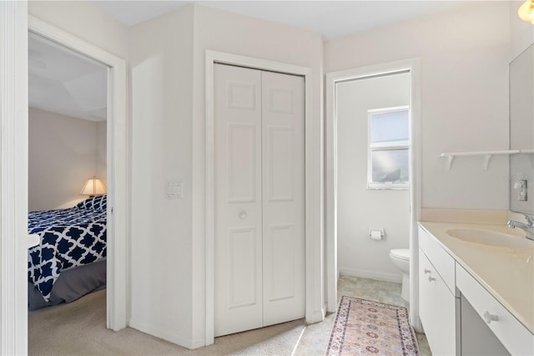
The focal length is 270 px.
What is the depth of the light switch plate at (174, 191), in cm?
197.9
